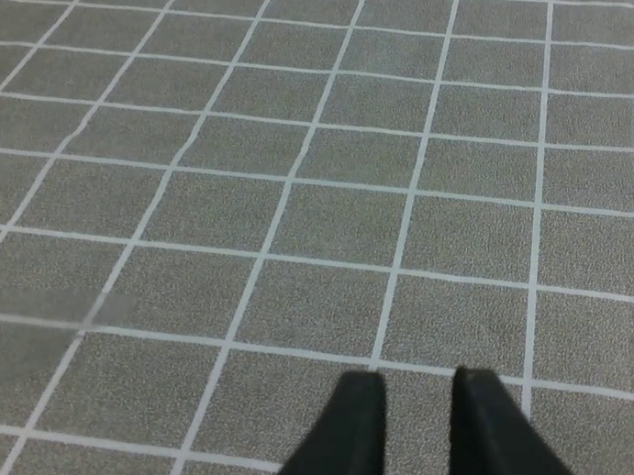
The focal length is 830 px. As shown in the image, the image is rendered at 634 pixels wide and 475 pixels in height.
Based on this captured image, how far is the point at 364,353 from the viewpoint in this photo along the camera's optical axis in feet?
0.885

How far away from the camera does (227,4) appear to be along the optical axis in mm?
441

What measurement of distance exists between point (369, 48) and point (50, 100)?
0.150 m

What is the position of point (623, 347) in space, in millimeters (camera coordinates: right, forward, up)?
(99, 263, -36)

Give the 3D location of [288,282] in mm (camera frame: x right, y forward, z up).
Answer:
(-10, 293, -16)

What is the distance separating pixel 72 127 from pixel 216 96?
0.206ft

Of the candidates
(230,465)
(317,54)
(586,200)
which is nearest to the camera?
(230,465)

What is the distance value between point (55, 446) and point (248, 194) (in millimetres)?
119

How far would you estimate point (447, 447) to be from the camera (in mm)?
243

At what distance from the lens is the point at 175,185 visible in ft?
1.104

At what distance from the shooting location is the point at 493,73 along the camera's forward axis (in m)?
0.380

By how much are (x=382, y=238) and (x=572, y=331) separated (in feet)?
0.252

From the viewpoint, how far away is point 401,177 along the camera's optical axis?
1.085 feet

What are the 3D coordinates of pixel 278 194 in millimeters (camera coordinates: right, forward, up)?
(-15, 328, 17)

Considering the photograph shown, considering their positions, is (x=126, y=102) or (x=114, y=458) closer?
(x=114, y=458)

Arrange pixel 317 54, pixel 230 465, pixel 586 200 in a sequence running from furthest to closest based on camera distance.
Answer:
pixel 317 54, pixel 586 200, pixel 230 465

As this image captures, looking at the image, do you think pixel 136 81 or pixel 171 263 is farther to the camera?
pixel 136 81

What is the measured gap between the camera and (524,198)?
317 millimetres

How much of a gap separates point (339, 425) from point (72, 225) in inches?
9.68

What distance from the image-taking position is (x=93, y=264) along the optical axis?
30.7 centimetres

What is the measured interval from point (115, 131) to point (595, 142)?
0.205 meters

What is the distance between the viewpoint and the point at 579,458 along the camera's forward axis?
237mm

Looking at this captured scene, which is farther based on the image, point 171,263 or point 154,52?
point 154,52
